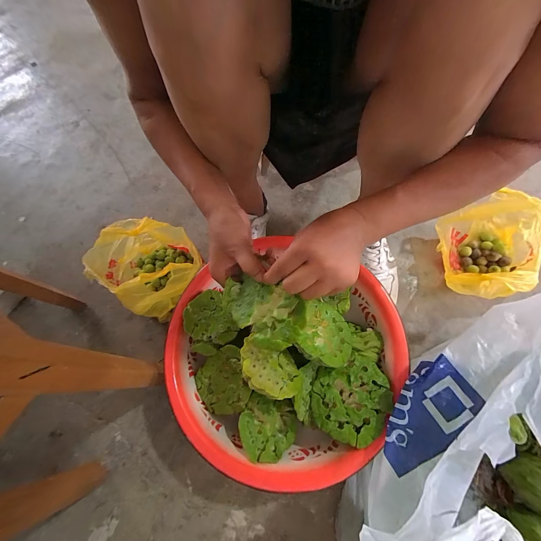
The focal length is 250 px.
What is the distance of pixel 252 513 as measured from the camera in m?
0.377

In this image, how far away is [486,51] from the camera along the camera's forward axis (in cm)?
16.5

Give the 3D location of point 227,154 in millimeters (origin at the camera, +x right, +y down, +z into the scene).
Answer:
(-55, -150, 325)

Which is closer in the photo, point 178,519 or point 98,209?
point 178,519

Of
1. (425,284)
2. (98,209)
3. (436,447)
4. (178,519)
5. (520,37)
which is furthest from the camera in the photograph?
(98,209)

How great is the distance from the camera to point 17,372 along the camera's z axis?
0.181 meters

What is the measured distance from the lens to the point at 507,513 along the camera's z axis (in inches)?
13.68

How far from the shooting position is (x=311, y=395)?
0.353 meters

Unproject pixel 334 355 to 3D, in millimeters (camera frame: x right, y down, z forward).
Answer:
(88, 117, 344)

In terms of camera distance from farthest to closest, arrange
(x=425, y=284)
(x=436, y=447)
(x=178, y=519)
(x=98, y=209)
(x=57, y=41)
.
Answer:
(x=57, y=41) > (x=98, y=209) > (x=425, y=284) > (x=178, y=519) > (x=436, y=447)

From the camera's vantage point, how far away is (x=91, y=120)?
29.35 inches

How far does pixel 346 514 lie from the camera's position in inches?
13.52

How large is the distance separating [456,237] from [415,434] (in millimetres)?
416

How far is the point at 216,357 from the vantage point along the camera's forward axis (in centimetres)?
37.8

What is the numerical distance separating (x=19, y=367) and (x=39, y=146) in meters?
0.825

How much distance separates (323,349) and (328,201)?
384 millimetres

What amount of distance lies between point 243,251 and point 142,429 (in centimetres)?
36.7

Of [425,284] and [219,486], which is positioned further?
[425,284]

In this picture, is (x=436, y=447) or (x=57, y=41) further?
(x=57, y=41)

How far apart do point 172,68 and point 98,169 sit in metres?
0.602

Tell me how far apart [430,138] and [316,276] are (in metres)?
0.166

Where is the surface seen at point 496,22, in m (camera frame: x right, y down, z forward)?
(0.137, -0.151, 0.153)

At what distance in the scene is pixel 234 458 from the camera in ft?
1.052
